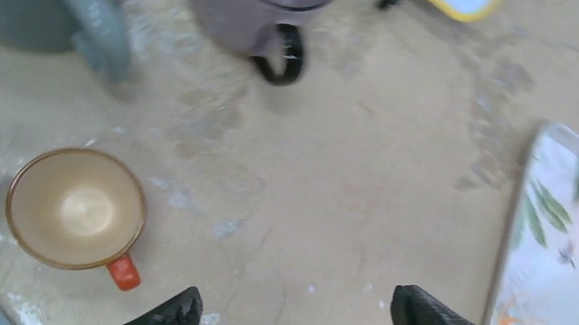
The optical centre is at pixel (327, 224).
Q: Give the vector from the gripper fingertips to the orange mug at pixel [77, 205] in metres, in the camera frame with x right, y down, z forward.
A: (-0.145, -0.037, 0.105)
